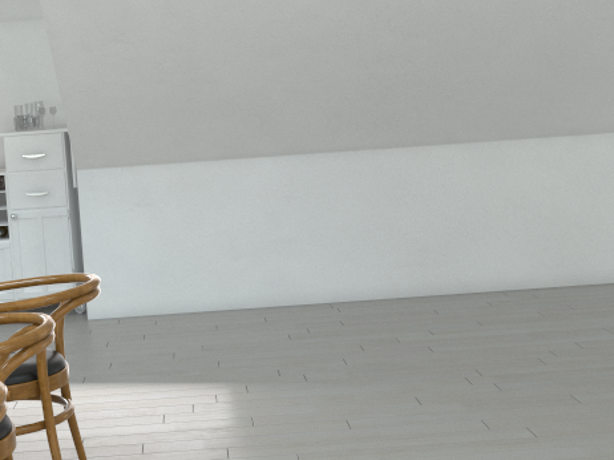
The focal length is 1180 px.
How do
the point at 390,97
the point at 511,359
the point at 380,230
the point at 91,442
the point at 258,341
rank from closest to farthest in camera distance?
1. the point at 91,442
2. the point at 511,359
3. the point at 258,341
4. the point at 390,97
5. the point at 380,230

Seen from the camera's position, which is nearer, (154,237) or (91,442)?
(91,442)

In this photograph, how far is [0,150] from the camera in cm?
759

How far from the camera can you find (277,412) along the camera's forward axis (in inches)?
188

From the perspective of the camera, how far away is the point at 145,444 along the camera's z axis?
442 centimetres

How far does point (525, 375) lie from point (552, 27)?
2.04m

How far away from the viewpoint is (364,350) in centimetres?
585

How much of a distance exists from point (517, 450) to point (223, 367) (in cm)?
183

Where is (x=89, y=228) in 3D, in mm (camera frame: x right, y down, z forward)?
(-1304, -10, 6997)

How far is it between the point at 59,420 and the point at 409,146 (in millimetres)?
3911

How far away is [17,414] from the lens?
494cm

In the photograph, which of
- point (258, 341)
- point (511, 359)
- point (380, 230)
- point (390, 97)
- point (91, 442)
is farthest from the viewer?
point (380, 230)

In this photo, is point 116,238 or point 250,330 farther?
point 116,238

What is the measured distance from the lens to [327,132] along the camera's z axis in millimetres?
6909

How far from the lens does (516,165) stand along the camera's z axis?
23.7 feet

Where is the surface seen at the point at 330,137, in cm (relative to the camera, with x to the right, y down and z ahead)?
(13, -54, 696)

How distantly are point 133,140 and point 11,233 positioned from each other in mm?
1066

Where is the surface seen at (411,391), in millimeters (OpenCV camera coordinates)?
(430, 672, 5023)

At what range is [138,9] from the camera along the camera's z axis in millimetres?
5779

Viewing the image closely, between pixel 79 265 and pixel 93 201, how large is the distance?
79 cm

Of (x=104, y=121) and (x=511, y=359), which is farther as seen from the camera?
(x=104, y=121)

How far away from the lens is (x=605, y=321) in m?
6.25

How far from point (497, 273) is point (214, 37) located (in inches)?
94.2
